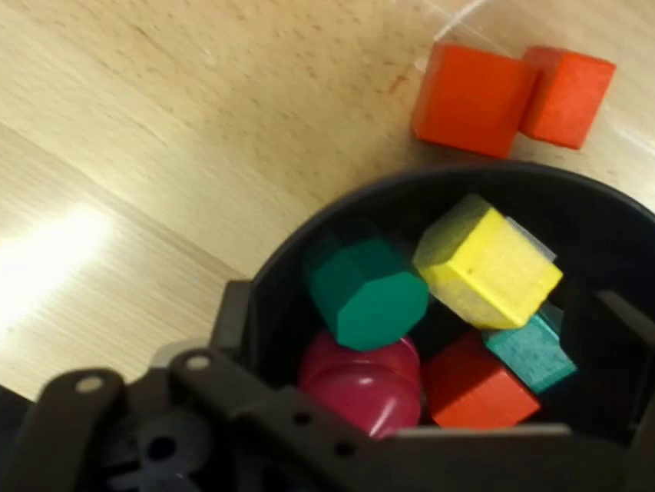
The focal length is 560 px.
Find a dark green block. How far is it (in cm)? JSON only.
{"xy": [367, 297], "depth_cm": 20.1}
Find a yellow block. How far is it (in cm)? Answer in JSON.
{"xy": [492, 265], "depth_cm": 20.4}
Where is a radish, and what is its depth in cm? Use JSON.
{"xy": [367, 385], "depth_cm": 21.9}
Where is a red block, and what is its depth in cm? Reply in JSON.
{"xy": [479, 385], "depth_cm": 23.4}
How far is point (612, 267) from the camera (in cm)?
21.3
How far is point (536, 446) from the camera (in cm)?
9.2
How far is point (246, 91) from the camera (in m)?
0.22
